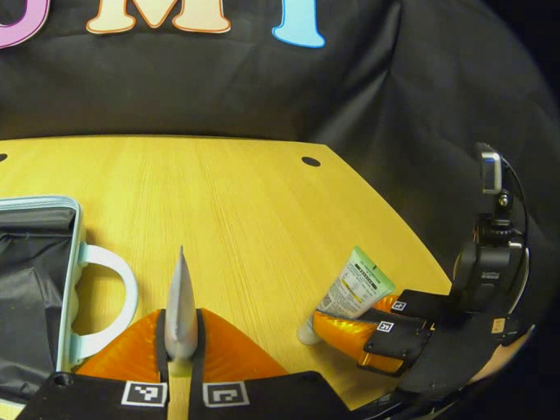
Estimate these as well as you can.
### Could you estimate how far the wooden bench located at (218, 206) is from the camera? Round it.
0.44 m

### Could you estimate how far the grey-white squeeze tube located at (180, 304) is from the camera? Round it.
0.10 m

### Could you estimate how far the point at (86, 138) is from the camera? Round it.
0.51 m

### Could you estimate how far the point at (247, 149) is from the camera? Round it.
0.65 m

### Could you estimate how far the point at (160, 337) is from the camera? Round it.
0.09 m

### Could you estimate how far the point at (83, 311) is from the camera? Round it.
0.21 m

